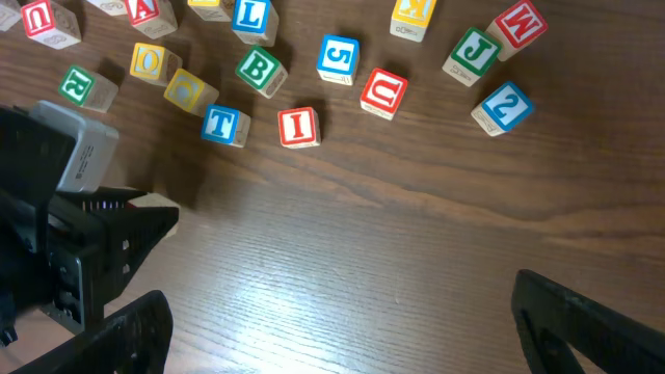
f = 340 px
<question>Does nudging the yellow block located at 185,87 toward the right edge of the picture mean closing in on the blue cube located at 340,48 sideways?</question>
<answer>yes</answer>
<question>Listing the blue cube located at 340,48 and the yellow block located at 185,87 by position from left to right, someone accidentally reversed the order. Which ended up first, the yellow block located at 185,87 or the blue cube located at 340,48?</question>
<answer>the blue cube</answer>
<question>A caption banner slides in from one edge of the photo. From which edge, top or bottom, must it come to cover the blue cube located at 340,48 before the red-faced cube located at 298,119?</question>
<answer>top</answer>
